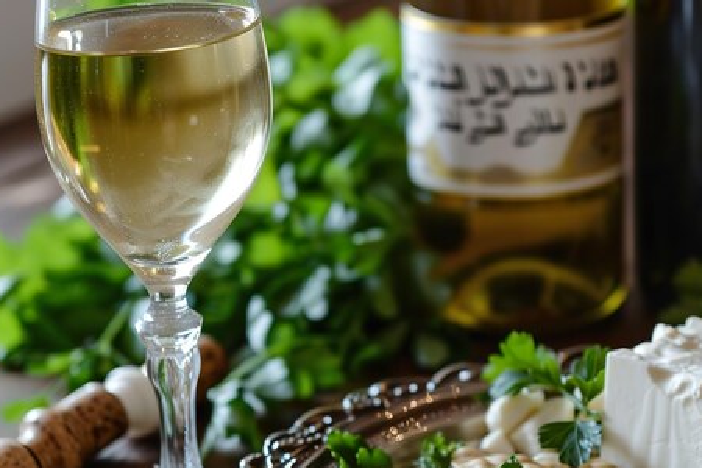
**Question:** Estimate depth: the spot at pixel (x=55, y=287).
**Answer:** About 103.7 centimetres

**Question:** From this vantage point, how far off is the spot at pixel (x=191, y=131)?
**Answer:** About 75.3 centimetres

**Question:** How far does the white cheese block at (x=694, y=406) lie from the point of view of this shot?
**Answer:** About 74.9 centimetres

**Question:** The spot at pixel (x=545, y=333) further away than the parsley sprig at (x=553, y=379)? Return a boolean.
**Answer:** True

